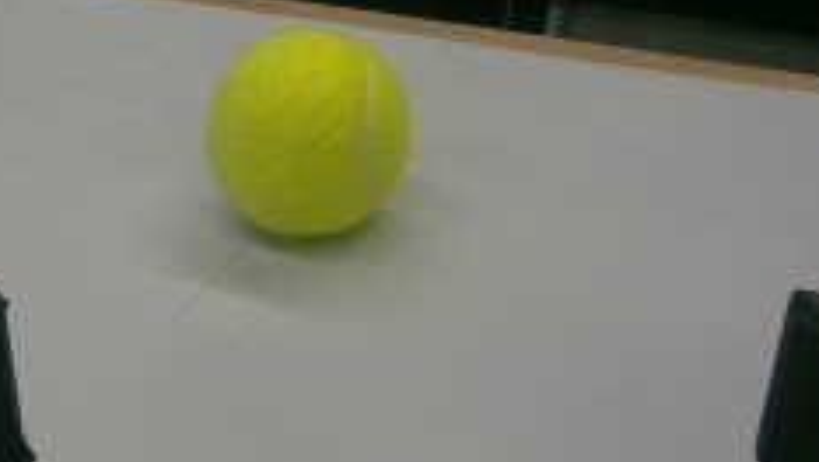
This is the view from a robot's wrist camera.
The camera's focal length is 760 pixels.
the yellow tennis ball how wide
1: 6.3cm
2: 9.7cm
1
